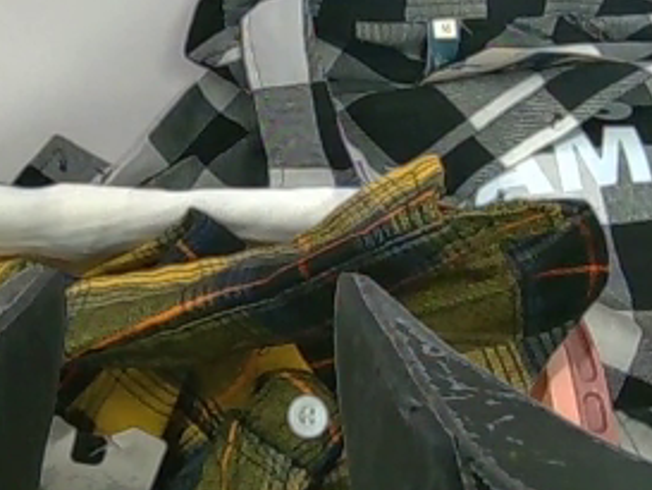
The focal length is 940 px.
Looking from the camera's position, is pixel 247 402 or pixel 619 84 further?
pixel 619 84

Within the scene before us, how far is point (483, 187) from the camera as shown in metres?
0.407

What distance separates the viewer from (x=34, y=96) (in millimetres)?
495

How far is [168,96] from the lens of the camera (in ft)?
1.660

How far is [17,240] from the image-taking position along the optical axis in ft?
0.958

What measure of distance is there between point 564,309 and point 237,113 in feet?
0.763

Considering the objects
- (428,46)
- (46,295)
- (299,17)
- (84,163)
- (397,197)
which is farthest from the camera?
(84,163)

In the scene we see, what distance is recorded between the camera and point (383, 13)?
1.369ft

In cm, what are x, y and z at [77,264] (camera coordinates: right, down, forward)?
(-8.1, 0.6, 30.0)

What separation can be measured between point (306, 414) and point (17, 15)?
1.122 feet

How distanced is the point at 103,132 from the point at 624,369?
0.922 ft

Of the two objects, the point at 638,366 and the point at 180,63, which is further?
the point at 180,63

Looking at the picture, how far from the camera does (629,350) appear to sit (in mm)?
382

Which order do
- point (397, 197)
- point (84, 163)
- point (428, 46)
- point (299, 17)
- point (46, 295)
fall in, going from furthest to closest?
point (84, 163) > point (428, 46) > point (299, 17) > point (397, 197) > point (46, 295)

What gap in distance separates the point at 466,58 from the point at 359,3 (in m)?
0.054

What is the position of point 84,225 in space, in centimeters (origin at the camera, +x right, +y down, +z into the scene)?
(-7.7, -0.6, 29.1)

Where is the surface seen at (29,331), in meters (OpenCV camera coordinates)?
(-0.039, 0.011, 0.120)

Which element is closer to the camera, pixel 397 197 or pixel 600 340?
pixel 397 197

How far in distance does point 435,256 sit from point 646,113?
0.221 meters

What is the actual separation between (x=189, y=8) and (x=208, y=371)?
0.303 meters

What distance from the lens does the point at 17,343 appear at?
0.370 feet

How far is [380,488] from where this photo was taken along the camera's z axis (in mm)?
104

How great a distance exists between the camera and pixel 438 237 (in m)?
0.238
